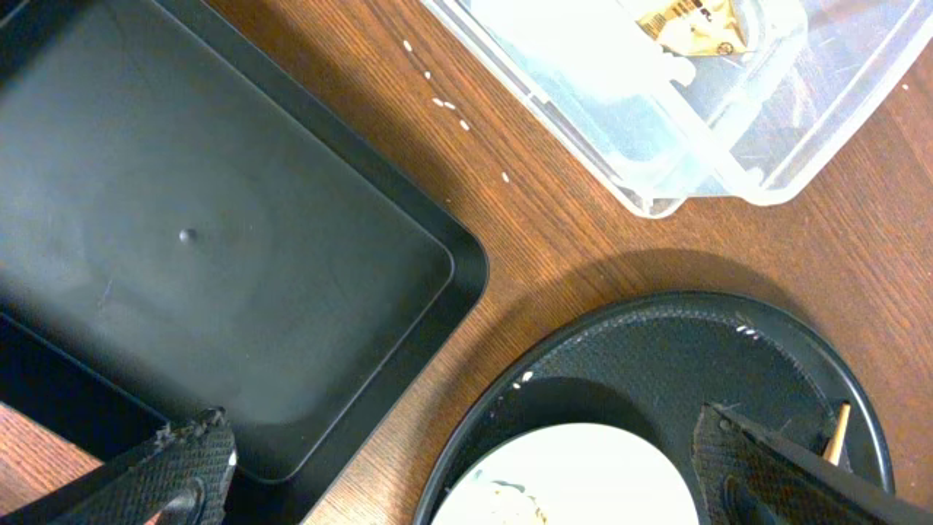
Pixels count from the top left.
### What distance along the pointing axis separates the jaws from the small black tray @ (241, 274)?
About 15.3 cm.

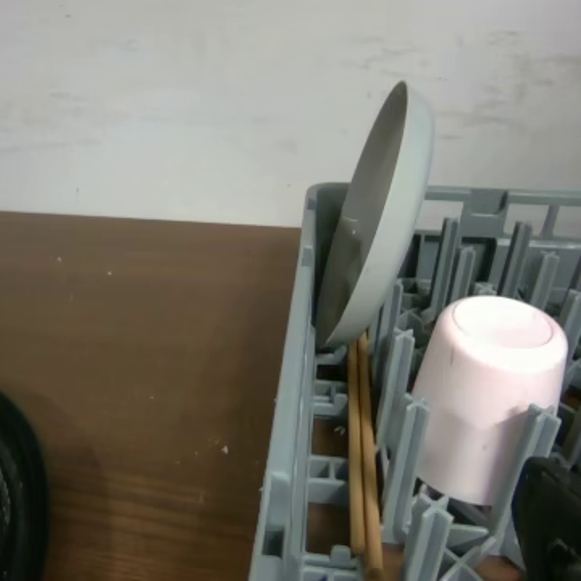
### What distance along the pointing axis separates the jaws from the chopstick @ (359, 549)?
About 9.6 cm.

